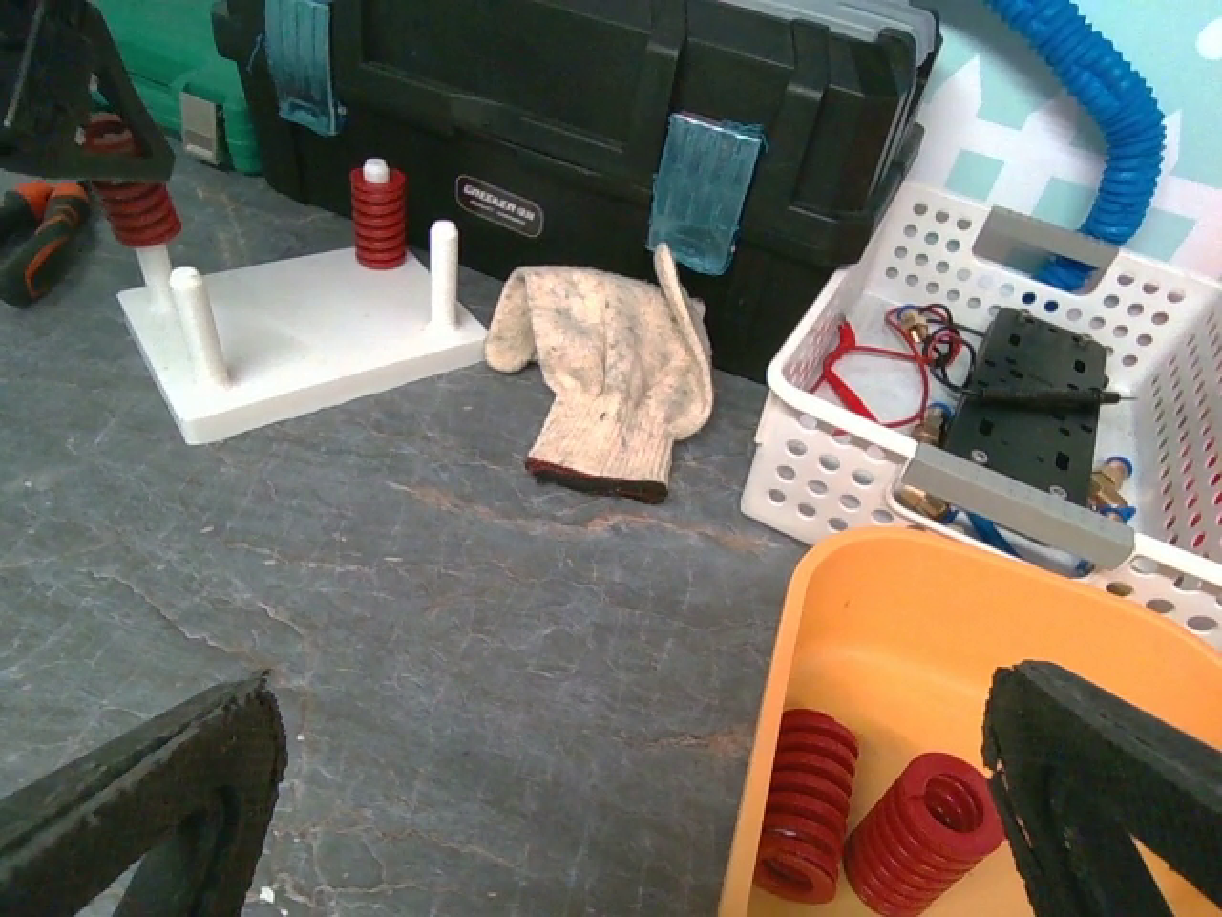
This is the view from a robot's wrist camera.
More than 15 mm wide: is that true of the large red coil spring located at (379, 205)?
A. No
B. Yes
B
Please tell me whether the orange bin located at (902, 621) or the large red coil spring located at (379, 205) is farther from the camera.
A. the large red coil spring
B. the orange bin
A
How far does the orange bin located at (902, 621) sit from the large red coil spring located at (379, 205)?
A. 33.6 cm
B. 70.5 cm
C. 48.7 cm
A
